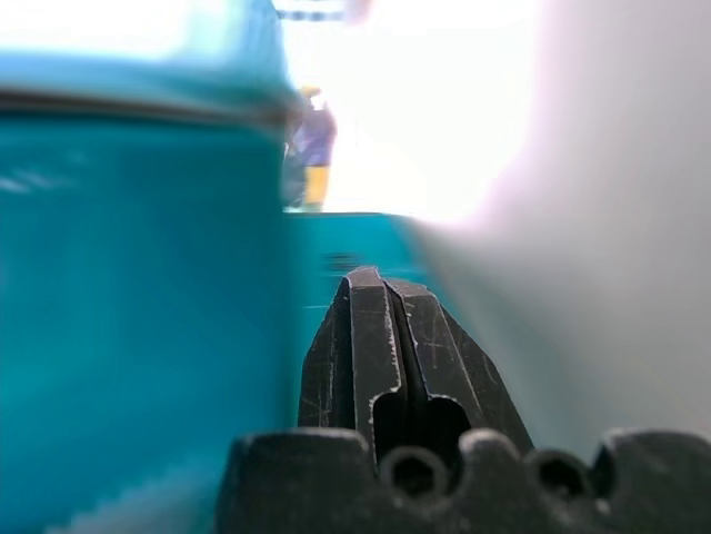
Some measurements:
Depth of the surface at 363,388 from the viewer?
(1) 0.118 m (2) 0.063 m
(2)
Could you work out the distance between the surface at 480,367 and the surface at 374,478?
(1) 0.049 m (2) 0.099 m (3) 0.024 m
(3)
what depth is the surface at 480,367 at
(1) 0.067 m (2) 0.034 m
(1)
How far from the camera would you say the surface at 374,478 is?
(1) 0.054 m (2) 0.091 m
(1)
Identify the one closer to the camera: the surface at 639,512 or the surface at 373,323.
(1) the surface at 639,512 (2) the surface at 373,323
(1)
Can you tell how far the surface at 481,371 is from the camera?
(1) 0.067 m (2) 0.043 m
(1)
